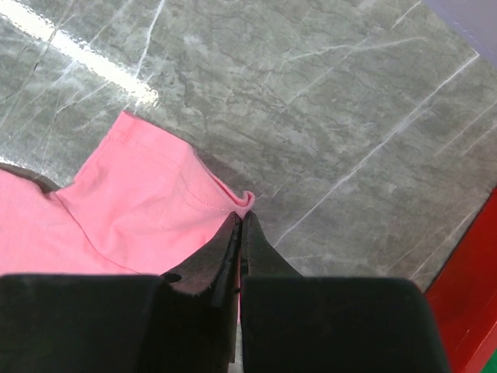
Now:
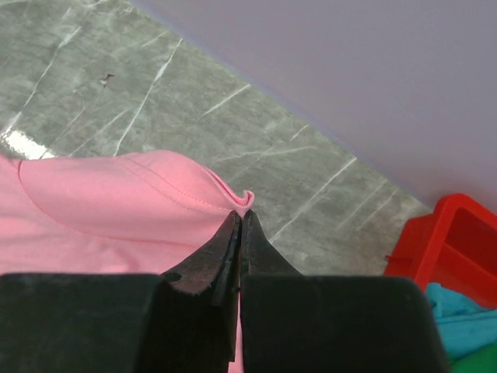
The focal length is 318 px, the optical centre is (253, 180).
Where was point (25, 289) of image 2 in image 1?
on the gripper
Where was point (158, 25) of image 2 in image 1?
out of view
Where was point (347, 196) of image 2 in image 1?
[457, 110]
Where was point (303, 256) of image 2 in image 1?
[391, 187]
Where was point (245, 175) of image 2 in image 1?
[327, 81]
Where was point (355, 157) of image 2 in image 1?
[478, 54]
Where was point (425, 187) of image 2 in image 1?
out of view
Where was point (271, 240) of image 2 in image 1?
[354, 169]
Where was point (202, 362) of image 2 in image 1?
on the gripper
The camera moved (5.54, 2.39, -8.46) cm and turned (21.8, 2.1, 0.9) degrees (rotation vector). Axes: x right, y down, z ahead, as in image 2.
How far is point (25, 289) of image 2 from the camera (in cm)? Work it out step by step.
In image 1: it moves with the camera, so can't triangulate
Depth ≈ 3.3 cm
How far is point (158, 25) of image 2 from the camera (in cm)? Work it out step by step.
In image 1: out of view, so can't triangulate
Depth ≈ 35.3 cm
